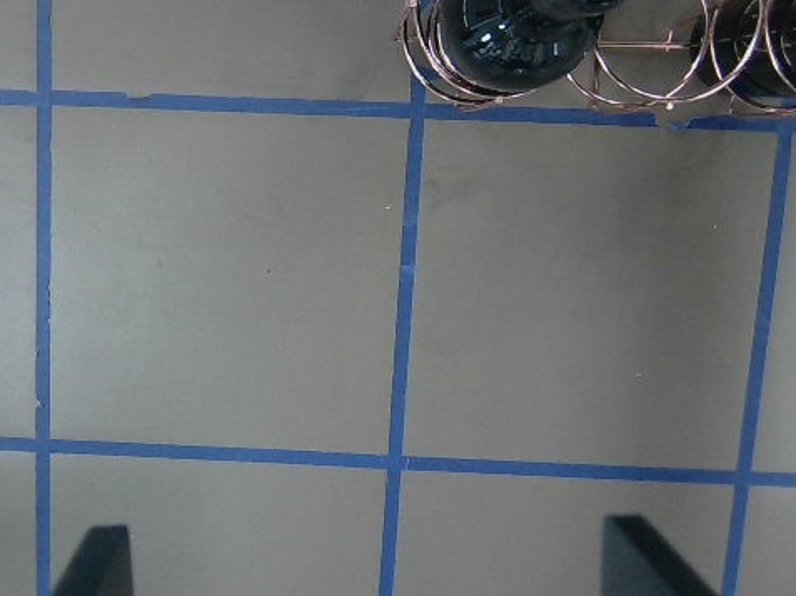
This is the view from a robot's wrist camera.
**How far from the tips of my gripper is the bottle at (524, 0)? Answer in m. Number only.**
0.218

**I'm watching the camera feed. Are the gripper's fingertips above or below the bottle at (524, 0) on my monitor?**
below

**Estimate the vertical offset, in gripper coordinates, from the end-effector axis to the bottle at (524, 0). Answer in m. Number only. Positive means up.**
0.142

